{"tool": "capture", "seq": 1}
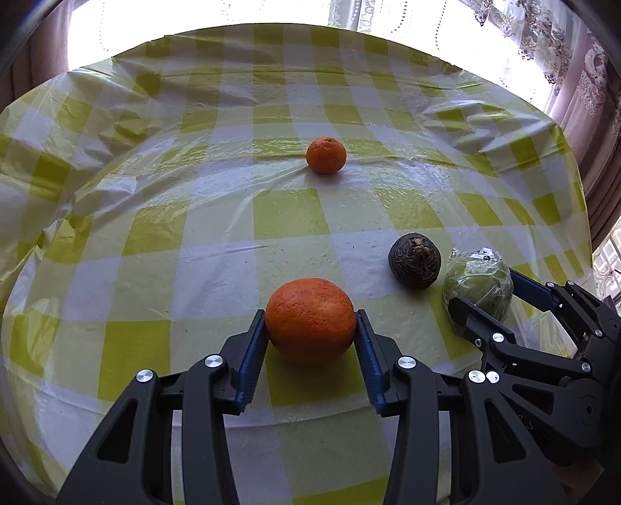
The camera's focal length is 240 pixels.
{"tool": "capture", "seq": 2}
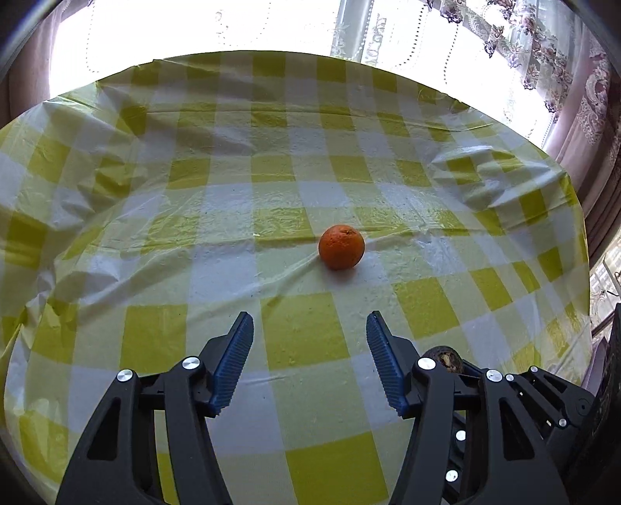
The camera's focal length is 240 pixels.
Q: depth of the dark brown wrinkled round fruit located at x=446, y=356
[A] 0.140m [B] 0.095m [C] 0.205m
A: A
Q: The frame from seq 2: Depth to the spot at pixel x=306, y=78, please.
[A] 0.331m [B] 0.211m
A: A
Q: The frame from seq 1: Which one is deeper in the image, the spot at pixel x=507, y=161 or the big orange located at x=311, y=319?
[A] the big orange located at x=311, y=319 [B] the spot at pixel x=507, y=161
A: B
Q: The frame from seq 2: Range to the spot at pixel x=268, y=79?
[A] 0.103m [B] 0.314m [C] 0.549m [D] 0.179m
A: B
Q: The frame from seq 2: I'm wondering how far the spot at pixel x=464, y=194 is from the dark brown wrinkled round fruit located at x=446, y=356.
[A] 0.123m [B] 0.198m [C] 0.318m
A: C
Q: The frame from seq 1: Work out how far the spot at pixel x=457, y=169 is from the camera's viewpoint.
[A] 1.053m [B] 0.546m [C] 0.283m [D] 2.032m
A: C
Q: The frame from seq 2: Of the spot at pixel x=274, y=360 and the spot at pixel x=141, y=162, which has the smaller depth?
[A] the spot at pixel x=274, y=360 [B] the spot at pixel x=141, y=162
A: A
